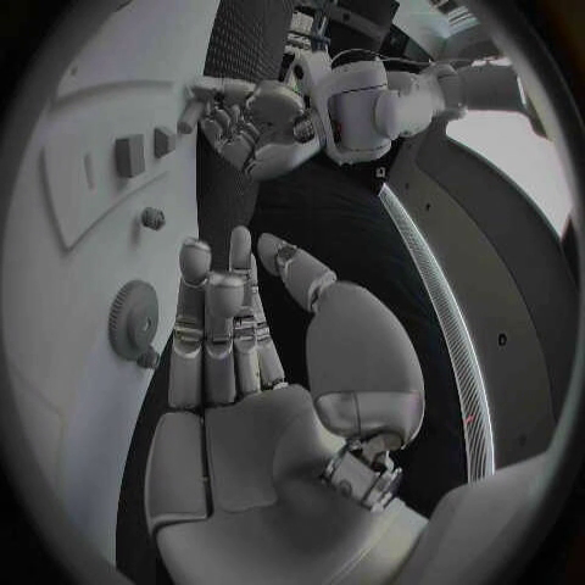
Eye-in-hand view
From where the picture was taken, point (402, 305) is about 112 cm away.
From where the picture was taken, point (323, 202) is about 153 cm away.
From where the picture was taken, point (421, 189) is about 147 cm away.
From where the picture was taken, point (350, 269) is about 113 cm away.
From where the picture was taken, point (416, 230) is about 167 cm away.
